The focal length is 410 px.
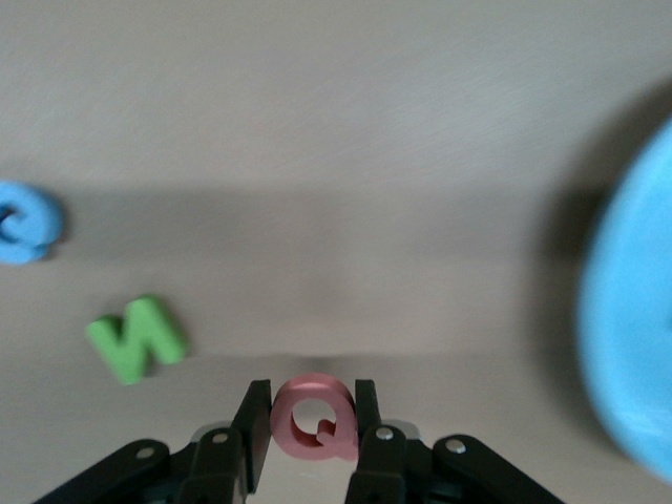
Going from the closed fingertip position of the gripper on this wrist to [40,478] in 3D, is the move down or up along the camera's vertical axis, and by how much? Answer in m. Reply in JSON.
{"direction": "down", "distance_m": 0.046}

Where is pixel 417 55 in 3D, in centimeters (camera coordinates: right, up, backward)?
(3.2, 8.0, -16.3)

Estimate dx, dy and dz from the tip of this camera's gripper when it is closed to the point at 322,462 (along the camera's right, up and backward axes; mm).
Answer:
(3, -41, -32)

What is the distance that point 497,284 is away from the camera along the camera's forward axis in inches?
7.14

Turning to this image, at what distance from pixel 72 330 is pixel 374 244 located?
13.8cm

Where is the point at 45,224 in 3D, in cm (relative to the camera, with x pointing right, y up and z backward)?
(-11.6, 1.2, -16.0)

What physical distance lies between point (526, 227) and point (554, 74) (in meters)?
0.064

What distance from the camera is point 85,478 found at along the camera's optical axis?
0.098 m

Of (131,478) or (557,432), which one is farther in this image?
(557,432)

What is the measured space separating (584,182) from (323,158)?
11.2cm

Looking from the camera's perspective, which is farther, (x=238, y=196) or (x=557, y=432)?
(x=557, y=432)

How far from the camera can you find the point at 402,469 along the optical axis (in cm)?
10.0

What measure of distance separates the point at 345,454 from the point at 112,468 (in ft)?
0.272

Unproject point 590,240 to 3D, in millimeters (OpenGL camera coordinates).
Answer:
(112, 6, -179)

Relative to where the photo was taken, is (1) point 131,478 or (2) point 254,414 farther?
(2) point 254,414

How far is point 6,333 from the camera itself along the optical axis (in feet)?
0.580

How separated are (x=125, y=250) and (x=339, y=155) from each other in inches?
3.91

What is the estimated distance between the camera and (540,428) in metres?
0.196

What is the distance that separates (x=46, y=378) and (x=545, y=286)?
22.9 cm

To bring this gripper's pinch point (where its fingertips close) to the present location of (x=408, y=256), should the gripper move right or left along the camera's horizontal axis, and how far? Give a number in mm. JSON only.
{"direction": "right", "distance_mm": 42}

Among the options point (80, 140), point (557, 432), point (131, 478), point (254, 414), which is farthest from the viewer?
point (557, 432)

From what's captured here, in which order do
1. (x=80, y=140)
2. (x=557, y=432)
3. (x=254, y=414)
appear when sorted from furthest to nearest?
(x=557, y=432) > (x=80, y=140) > (x=254, y=414)

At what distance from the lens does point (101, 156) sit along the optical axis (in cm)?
16.5

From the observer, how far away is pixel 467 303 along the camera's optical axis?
18.3cm

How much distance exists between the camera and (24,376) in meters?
0.181

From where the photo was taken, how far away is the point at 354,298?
18.1cm

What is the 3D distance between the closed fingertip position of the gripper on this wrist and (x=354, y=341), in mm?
34
